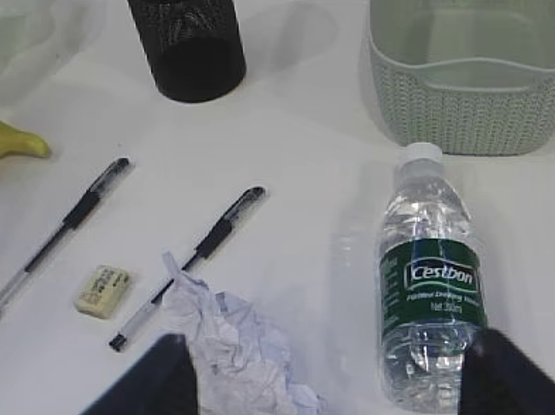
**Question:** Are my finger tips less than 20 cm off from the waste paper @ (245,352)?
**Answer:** Nope

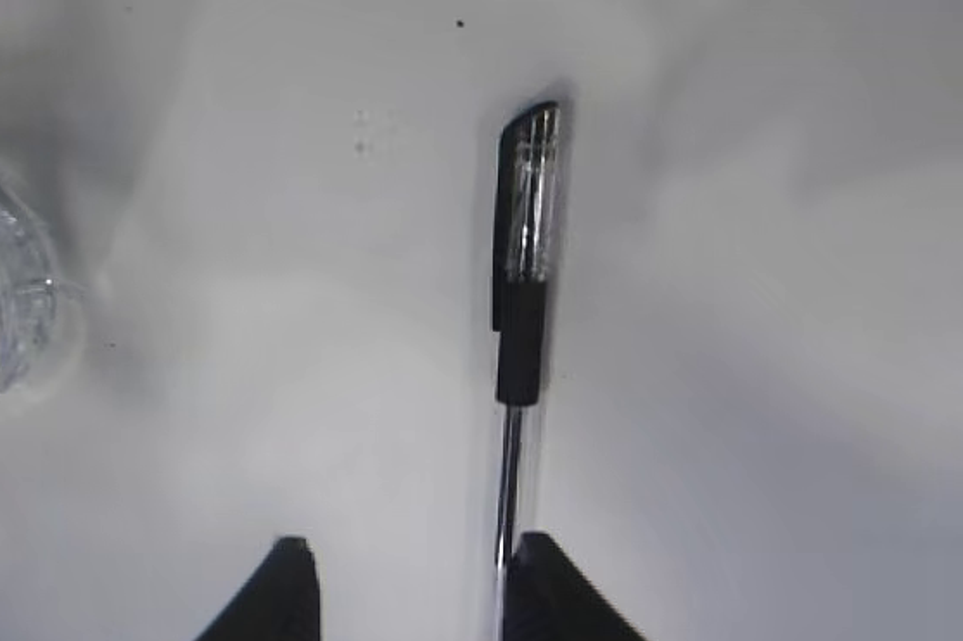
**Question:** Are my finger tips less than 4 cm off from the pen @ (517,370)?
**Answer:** Nope

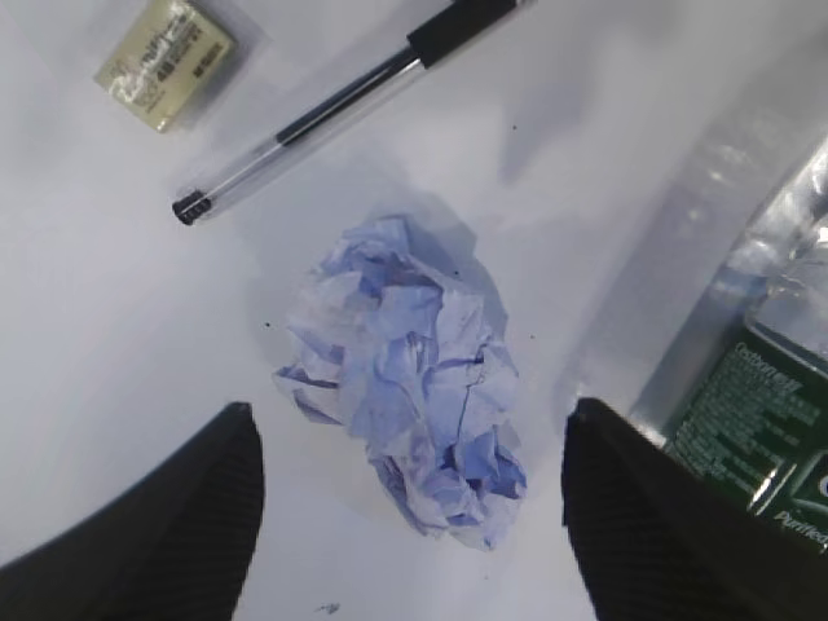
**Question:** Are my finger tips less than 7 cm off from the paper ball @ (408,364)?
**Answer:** Yep

